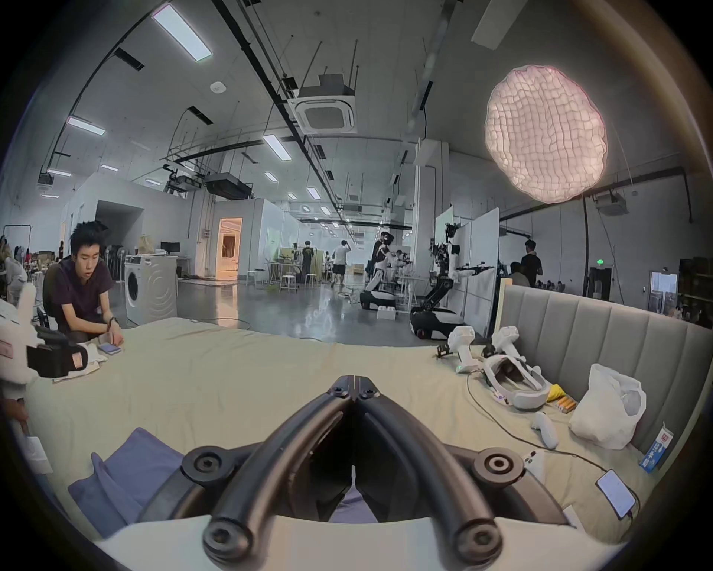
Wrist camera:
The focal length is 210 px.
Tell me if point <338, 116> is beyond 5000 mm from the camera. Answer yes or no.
no
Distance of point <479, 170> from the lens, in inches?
roughly 217.3 in
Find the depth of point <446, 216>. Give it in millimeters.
roughly 3657 mm
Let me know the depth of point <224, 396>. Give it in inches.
roughly 18.0 in
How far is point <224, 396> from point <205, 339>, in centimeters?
roughly 48.5 cm
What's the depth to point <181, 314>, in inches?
roughly 99.3 in
